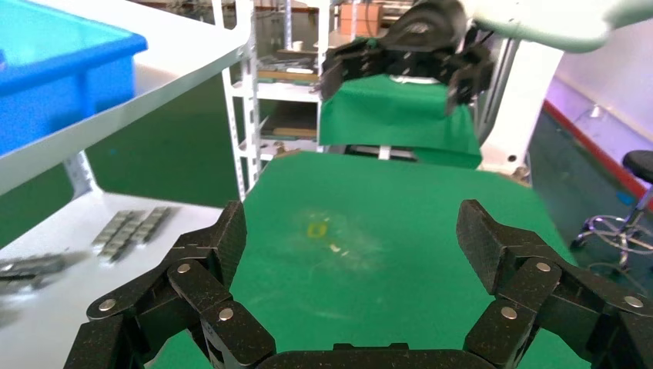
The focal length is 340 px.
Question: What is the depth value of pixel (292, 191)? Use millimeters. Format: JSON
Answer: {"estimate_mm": 727}

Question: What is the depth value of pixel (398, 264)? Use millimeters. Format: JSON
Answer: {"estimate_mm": 569}

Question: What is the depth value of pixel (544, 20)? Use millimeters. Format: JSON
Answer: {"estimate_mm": 534}

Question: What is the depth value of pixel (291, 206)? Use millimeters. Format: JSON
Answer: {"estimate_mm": 683}

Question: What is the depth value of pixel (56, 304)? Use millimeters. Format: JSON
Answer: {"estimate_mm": 573}

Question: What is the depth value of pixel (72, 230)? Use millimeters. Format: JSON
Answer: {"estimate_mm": 732}

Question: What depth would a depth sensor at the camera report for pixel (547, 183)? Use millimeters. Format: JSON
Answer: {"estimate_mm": 2599}

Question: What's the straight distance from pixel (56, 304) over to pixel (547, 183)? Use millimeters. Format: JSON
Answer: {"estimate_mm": 2990}

